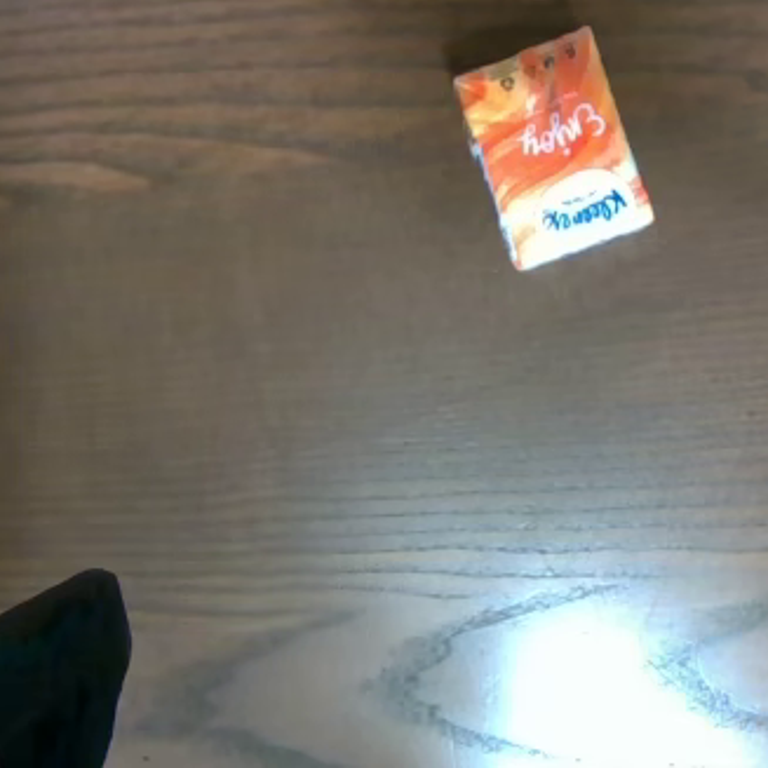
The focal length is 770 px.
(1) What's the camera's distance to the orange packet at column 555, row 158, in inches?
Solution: roughly 10.6 in
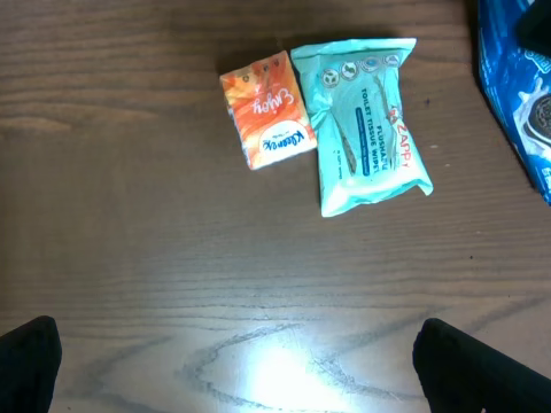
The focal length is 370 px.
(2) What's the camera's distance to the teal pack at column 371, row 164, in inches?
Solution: roughly 10.1 in
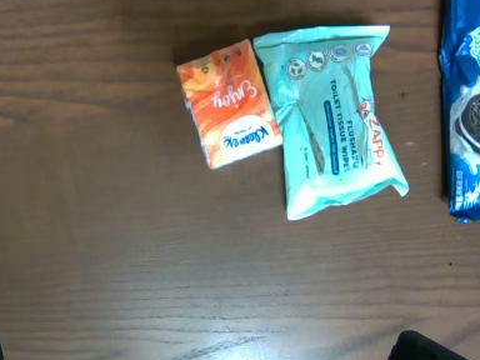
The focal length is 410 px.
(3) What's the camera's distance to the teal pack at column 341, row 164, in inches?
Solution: roughly 10.2 in
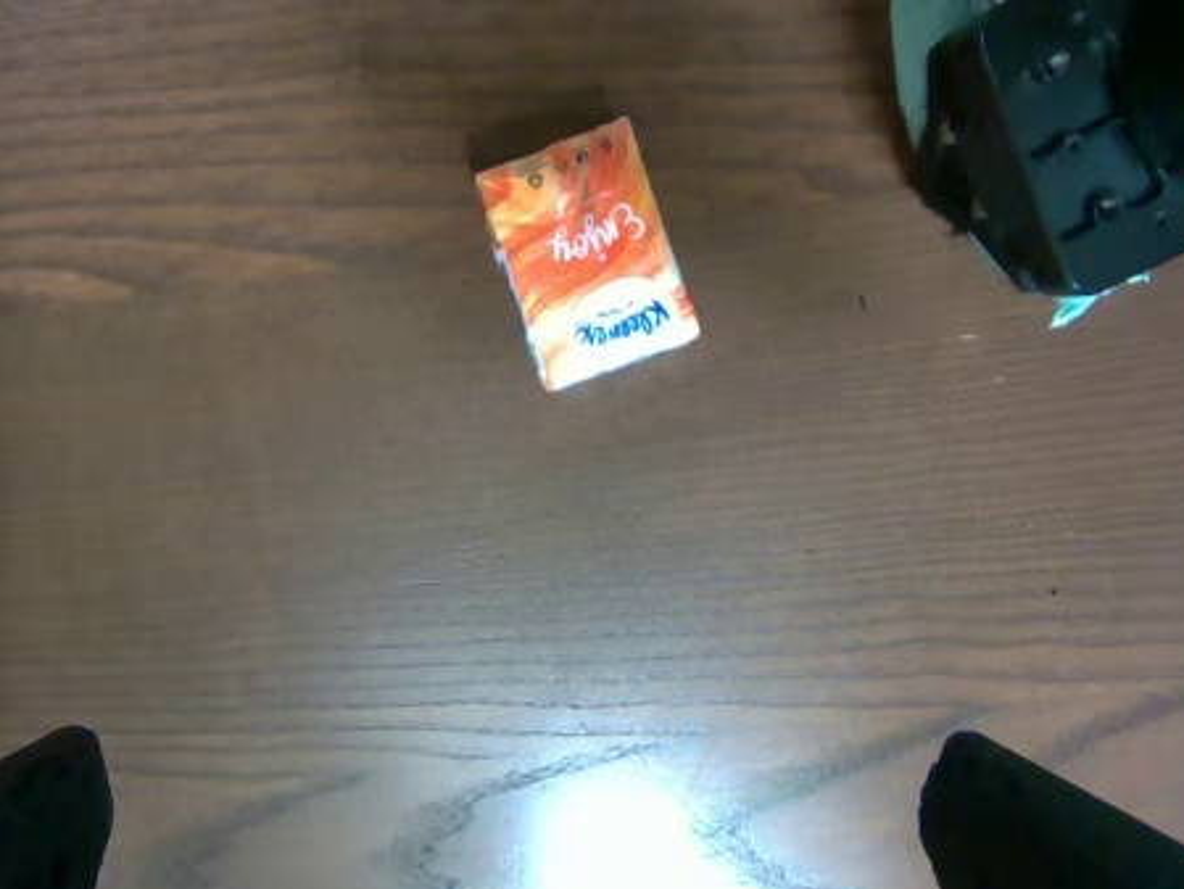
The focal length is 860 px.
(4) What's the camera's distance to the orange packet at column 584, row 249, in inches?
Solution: roughly 10.7 in
